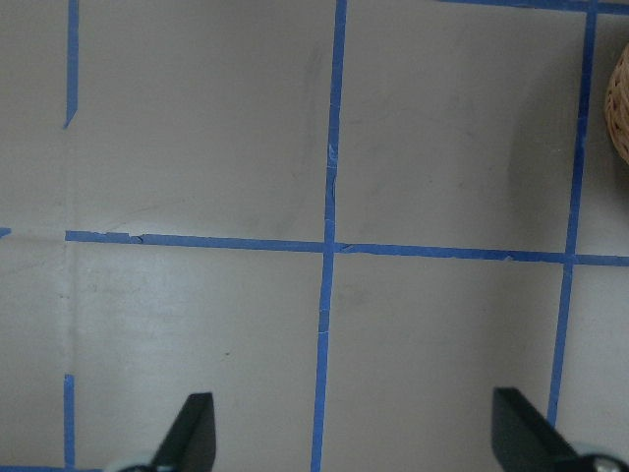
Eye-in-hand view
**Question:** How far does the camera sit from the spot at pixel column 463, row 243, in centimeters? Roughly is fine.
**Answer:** From where the picture was taken, the spot at pixel column 463, row 243 is about 44 centimeters away.

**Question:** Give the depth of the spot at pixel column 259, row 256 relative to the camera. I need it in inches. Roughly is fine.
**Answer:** Relative to the camera, the spot at pixel column 259, row 256 sits at a depth of 17 inches.

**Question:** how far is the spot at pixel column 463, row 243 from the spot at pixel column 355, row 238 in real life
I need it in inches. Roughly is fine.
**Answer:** The distance of the spot at pixel column 355, row 238 from the spot at pixel column 463, row 243 is about 4 inches.

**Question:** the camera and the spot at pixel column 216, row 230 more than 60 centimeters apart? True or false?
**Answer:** false

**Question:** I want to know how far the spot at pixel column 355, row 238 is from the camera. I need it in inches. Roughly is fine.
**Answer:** The z-distance from the camera to the spot at pixel column 355, row 238 is 17 inches.

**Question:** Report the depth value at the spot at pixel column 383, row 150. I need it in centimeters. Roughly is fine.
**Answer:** Seen from the camera, the spot at pixel column 383, row 150 lies at a depth of 43 centimeters.

